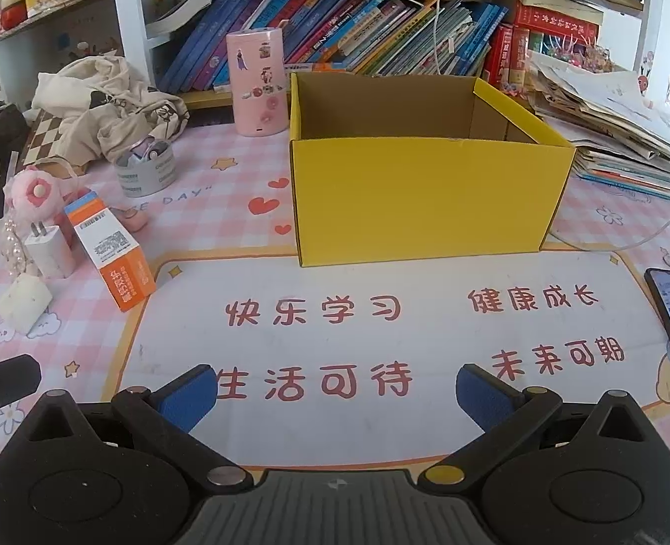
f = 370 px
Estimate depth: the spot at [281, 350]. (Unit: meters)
Estimated at 0.262 m.
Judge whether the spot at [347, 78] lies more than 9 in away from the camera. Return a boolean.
true
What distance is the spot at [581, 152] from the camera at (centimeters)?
44.5 cm from the camera.
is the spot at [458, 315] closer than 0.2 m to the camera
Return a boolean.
false
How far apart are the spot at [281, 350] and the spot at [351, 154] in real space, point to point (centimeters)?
Roughly 14.7 cm in a straight line.
